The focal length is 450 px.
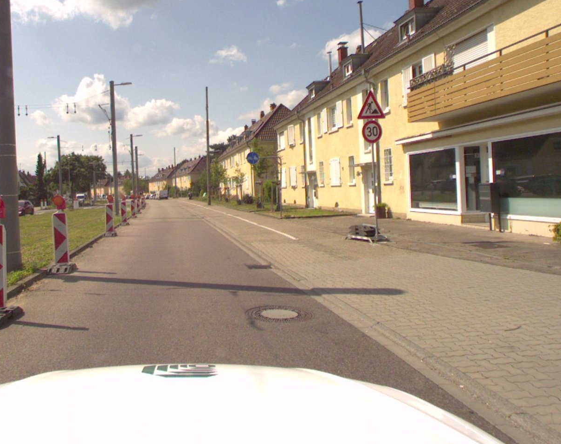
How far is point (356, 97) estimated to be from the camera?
22464 mm

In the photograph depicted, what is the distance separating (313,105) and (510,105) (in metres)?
15.1

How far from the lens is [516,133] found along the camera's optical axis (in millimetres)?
13497

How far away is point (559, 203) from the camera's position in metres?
12.6

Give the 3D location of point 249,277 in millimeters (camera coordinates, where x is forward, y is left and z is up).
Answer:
(8257, 613, -969)

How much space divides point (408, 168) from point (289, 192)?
1659 cm

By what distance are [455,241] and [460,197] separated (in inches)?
156

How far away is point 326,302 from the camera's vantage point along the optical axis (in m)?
6.49

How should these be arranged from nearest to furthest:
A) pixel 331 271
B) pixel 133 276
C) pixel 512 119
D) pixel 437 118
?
pixel 133 276 → pixel 331 271 → pixel 512 119 → pixel 437 118

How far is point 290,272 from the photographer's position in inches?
337

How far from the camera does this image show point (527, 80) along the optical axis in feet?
38.0

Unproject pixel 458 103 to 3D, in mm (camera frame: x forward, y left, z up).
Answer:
(13908, -4731, 3305)

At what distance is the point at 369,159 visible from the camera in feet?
71.7

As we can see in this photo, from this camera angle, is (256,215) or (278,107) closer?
(256,215)

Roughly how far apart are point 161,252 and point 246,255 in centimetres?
219

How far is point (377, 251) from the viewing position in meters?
10.8

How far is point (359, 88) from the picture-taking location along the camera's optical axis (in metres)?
22.1

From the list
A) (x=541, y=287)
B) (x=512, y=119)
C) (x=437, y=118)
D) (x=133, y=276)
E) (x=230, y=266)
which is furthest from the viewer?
(x=437, y=118)

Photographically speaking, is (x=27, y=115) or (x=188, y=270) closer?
(x=188, y=270)

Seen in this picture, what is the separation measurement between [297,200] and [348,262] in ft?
77.0

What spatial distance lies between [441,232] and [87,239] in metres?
10.5

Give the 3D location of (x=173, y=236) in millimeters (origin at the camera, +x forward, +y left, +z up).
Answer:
(15425, 3779, -515)

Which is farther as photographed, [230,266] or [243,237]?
[243,237]
